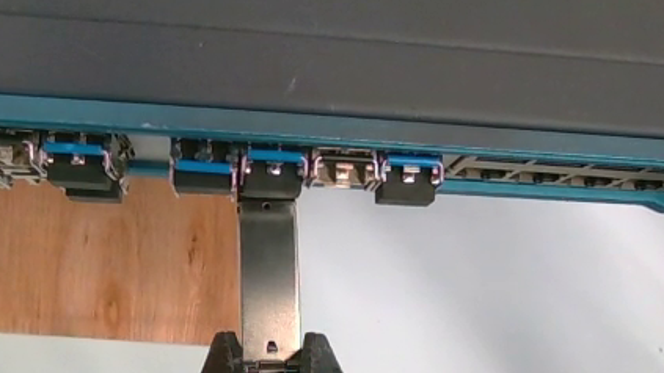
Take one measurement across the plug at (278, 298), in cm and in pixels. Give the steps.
Actual size ≈ 1.2 cm
Edges: (242, 299), (299, 298)
Size in pixels = √((299 - 242)² + (299 - 298)²) = 57 px
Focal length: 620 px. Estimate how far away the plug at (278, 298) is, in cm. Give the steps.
Depth = focal length × actual size / size in pixels = 620 × 1.2 / 57 = 13.1 cm
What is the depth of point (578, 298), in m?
0.448
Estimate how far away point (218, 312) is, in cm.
40.7
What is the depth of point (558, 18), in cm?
12.5
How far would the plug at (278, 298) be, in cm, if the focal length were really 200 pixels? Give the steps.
Depth = focal length × actual size / size in pixels = 200 × 1.2 / 57 = 4.2 cm
